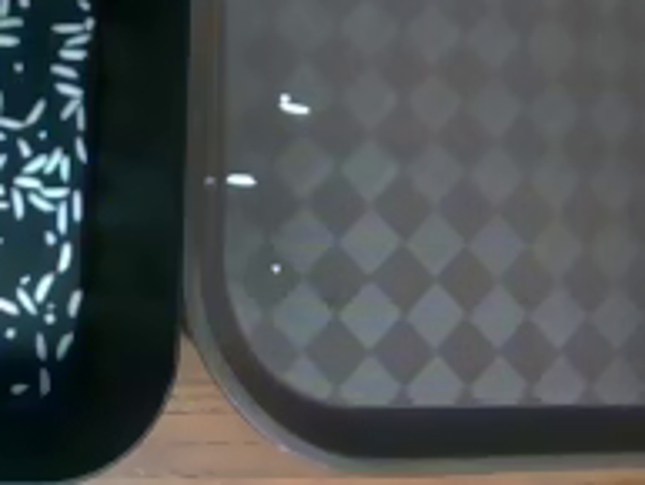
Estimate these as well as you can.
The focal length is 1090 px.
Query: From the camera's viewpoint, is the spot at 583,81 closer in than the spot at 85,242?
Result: No.
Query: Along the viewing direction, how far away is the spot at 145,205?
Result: It's about 224 mm away.
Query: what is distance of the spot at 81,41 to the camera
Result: Around 239 mm.
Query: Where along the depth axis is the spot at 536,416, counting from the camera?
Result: Maybe 288 mm.
